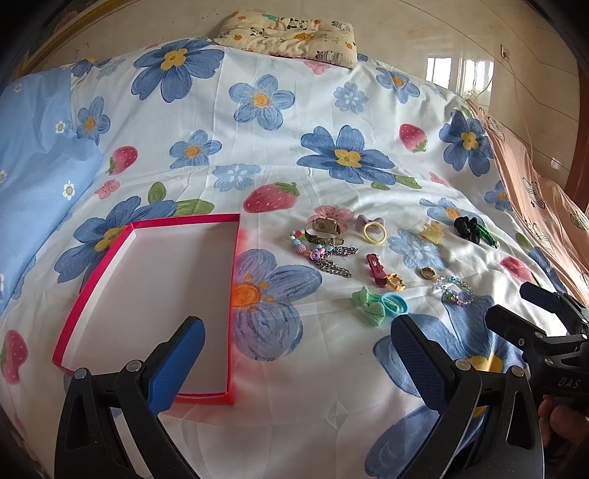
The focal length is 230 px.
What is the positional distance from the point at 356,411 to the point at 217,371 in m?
0.123

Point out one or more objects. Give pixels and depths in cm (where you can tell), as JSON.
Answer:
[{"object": "watch", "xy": [324, 227], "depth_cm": 36.6}, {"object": "shallow red-rimmed box", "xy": [235, 265], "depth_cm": 28.8}, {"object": "beaded chain", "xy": [315, 254]}, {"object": "pink blanket", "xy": [544, 206]}, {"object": "light blue pillow", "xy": [37, 177]}, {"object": "panda-print pillow", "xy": [287, 33]}]

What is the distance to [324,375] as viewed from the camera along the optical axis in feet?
0.565

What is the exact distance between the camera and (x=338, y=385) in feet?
0.535

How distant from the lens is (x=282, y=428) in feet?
0.436

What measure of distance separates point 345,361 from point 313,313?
64 millimetres

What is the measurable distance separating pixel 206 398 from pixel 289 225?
287 millimetres

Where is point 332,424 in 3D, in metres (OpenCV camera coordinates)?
(0.026, 0.129, 0.135)

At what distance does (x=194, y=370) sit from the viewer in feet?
0.577

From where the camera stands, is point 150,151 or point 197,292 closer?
point 197,292

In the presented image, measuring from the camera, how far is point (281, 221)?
387 millimetres

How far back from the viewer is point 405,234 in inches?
14.13

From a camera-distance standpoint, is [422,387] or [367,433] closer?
[422,387]

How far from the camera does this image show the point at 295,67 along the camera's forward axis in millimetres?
494

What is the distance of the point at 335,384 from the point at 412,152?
2.467 ft

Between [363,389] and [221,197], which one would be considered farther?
[221,197]

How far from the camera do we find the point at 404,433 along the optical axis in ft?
0.398

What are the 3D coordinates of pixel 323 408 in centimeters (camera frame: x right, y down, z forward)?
(2.0, 12.0, 14.7)
